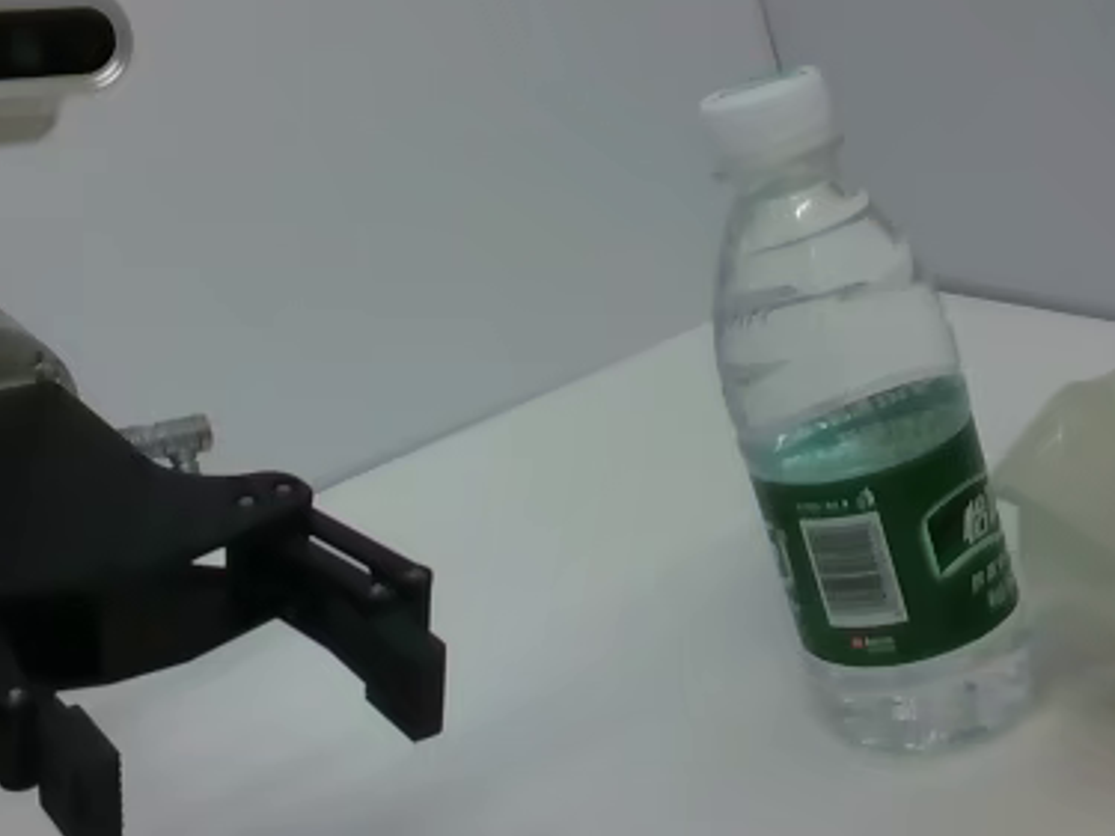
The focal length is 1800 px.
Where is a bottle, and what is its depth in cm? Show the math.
Pixel: (869, 468)
Endpoints: (764, 81), (940, 749)
Apparent size = √((940 - 764)² + (749 - 81)²) = 691 px
Physical size ≈ 17.9 cm
Distance = focal length × physical size / apparent size = 1800 × 17.9 / 691 = 46.6 cm
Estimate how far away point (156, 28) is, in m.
0.806
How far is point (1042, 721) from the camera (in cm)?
47.4
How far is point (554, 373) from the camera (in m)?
0.909
